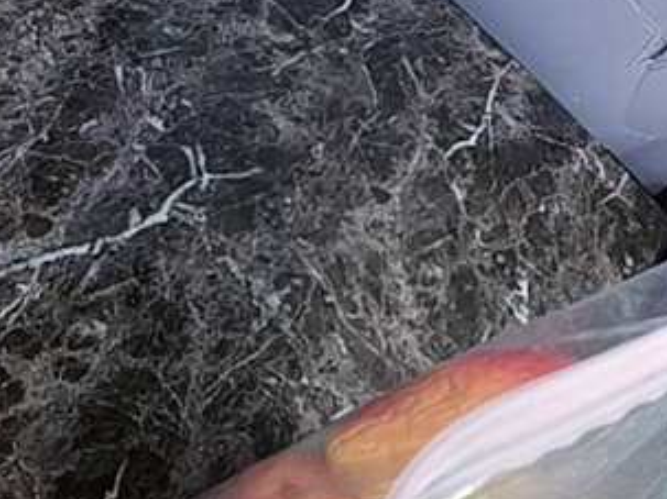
Q: I'm trying to figure out how much farther back the surface at [595, 249] is than the surface at [14, 27]. Any idea?
A: 19.8 cm
Q: I'd like the distance from the camera to the surface at [186, 326].
A: 41.7 cm
Q: Which sits closer to the camera, the surface at [181, 346] or the surface at [423, 467], in this frame?
A: The surface at [423, 467]
Q: what is distance between the surface at [14, 27] and the surface at [423, 467]
A: 45.3 cm
Q: In this picture, how far from the camera is the surface at [163, 231]?
A: 43.9 cm
